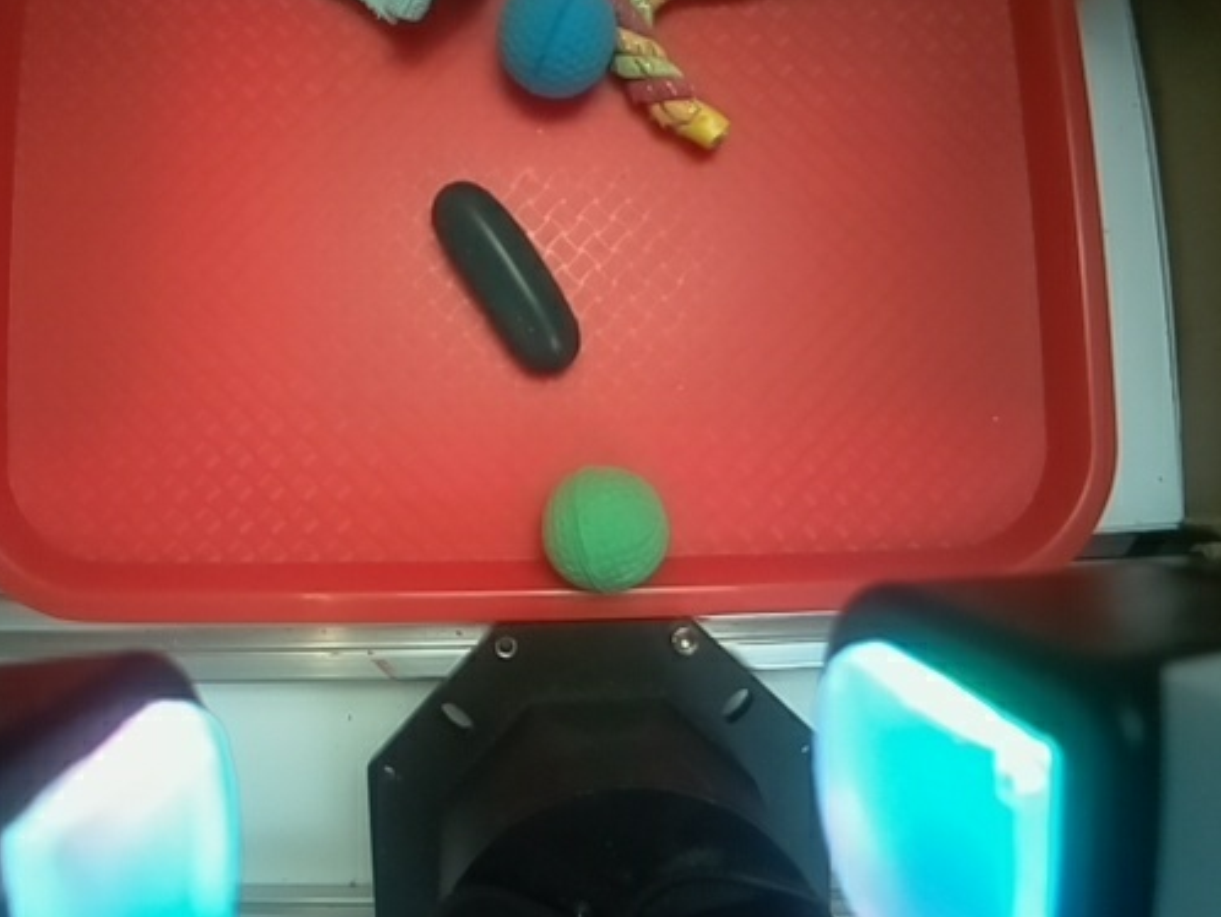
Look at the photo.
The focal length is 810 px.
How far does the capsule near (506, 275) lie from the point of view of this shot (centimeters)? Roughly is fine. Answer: about 27 cm
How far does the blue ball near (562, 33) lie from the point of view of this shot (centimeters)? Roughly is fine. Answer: about 26 cm
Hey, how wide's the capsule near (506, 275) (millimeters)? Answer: about 25 mm
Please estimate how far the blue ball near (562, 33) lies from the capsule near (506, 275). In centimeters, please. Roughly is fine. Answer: about 8 cm
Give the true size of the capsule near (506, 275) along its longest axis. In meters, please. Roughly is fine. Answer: about 0.07 m
